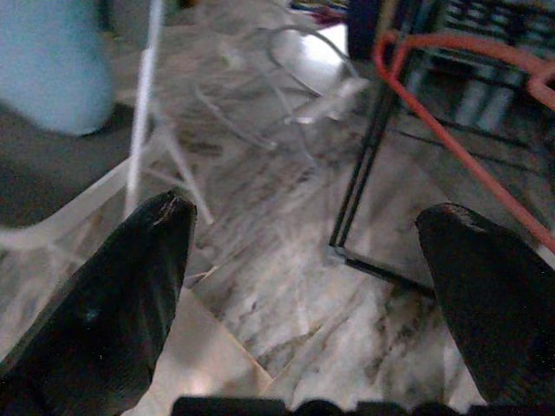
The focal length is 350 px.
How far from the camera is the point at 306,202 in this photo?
3.405 ft

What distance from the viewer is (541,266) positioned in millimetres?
67

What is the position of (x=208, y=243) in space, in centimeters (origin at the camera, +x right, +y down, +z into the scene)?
(-18.8, 10.4, 93.4)

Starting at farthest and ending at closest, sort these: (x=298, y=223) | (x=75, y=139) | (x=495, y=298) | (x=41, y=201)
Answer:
(x=298, y=223) > (x=75, y=139) > (x=41, y=201) > (x=495, y=298)

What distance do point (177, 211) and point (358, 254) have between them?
2.914 ft

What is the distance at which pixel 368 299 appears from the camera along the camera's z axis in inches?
33.75

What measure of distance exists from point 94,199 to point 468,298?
61.8 centimetres

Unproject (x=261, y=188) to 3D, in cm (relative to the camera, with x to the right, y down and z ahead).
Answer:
(-5.3, -5.0, 106.3)

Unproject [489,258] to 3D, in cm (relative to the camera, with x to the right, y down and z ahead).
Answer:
(4.4, 1.1, 7.2)

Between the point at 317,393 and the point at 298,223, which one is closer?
the point at 317,393

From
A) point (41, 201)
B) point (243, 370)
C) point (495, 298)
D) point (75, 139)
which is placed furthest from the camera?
point (243, 370)

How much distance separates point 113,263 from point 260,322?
2.593ft

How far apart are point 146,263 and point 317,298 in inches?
32.45

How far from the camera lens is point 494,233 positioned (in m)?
0.08

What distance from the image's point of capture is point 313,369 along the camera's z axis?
2.474 ft

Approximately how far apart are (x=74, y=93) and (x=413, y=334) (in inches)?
33.35

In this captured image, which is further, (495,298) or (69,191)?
(69,191)

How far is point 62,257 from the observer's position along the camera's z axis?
0.90 metres

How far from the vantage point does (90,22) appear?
1.768ft

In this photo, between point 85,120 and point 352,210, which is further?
point 352,210

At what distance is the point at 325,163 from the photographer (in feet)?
3.76

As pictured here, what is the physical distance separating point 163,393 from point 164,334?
2.480 ft

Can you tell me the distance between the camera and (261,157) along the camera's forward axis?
1.15 metres
